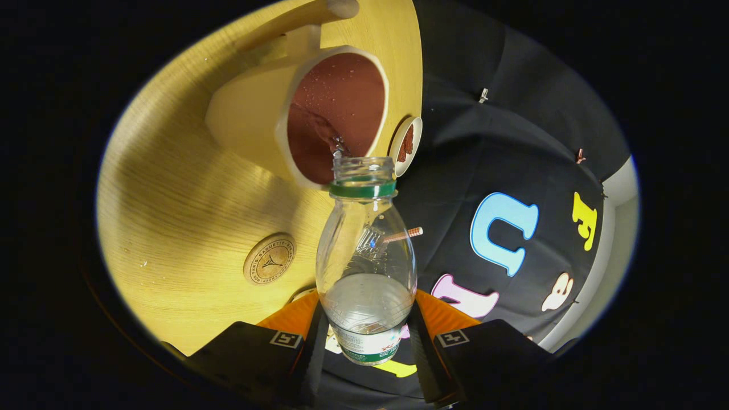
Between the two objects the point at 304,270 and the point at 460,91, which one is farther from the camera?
the point at 460,91

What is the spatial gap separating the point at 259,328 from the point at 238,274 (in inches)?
6.01

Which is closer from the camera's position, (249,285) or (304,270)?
(249,285)

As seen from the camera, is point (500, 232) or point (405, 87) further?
point (500, 232)

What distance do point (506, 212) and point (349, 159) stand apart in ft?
2.386

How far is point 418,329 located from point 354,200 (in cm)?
8.9

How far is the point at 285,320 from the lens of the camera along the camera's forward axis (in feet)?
0.280

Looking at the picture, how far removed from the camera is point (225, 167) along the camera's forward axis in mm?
118

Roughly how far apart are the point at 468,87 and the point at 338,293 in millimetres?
1025

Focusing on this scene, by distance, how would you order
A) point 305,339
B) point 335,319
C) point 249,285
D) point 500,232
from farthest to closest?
point 500,232 → point 249,285 → point 335,319 → point 305,339

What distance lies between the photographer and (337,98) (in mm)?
102

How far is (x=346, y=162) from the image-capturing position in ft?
0.275

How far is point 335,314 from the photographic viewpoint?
0.096m

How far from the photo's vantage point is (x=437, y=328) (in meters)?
0.077

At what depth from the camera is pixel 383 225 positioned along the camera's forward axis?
90 millimetres

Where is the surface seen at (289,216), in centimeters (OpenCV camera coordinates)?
(-10.4, 0.6, 23.1)

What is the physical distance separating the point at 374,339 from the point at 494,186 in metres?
0.740

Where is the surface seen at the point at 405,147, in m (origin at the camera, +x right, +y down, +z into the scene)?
(0.103, -0.207, 0.485)

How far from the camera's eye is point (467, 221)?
603 millimetres

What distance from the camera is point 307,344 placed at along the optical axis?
66 mm

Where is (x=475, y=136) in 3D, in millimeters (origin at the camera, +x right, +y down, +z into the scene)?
(482, -393, 680)

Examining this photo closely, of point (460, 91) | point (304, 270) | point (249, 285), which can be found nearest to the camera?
point (249, 285)

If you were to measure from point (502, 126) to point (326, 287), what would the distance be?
1.002 meters
